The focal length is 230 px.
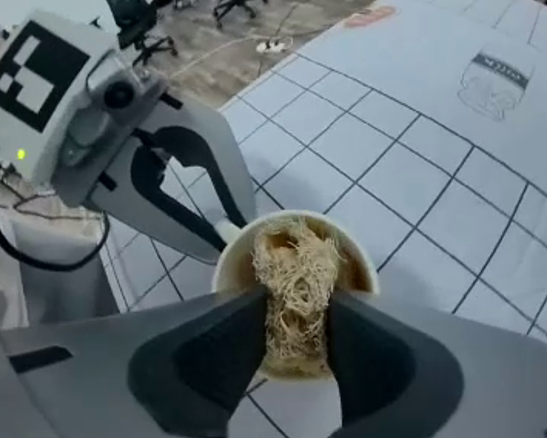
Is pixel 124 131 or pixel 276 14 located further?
pixel 276 14

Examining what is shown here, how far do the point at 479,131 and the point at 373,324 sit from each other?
0.26 meters

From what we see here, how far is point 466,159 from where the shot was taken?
0.18 metres

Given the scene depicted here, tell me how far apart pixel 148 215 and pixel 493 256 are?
267 millimetres

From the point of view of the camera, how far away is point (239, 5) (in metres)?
2.03

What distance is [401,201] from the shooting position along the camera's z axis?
196 mm

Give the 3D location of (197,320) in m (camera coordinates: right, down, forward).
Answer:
(-0.023, 0.031, 0.070)

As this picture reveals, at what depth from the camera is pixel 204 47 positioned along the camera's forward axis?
2.01 metres

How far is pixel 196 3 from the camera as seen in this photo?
106.45 inches

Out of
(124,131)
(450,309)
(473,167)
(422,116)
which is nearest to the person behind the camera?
(124,131)

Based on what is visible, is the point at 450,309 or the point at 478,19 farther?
the point at 478,19

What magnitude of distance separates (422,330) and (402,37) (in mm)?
405

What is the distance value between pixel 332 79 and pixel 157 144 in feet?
0.79

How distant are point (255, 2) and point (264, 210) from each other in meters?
3.23

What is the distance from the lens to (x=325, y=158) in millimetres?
236

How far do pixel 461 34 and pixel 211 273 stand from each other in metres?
0.50

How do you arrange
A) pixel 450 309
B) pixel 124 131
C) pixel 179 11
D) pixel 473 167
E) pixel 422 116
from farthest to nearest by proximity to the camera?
pixel 179 11
pixel 422 116
pixel 473 167
pixel 450 309
pixel 124 131

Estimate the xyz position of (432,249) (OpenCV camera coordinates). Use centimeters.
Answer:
(13.3, 3.0, 17.5)

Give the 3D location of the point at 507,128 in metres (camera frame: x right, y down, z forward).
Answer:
(0.262, -0.091, 0.175)

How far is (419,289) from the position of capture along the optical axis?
0.17 meters

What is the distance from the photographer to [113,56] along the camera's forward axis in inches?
4.16

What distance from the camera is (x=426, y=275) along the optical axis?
0.560 feet

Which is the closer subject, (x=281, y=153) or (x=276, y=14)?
(x=281, y=153)
